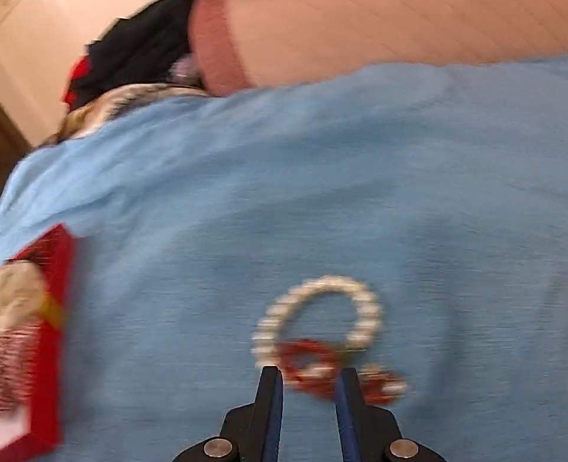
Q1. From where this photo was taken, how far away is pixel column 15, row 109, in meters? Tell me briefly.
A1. It's 0.970m away.

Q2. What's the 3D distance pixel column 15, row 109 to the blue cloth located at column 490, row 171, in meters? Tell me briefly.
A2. Looks like 1.379m.

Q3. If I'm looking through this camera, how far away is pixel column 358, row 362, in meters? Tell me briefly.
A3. It's about 0.175m away.

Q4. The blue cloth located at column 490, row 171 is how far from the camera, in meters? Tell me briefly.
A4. 0.231m from the camera.

